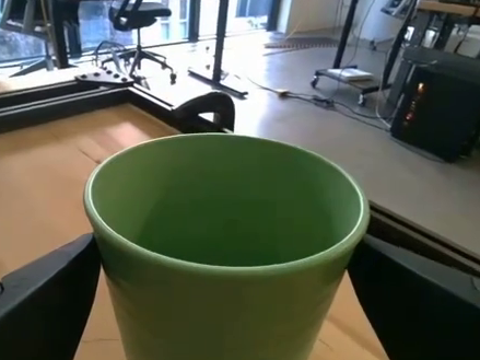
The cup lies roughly 0.040 metres from the fingertips.
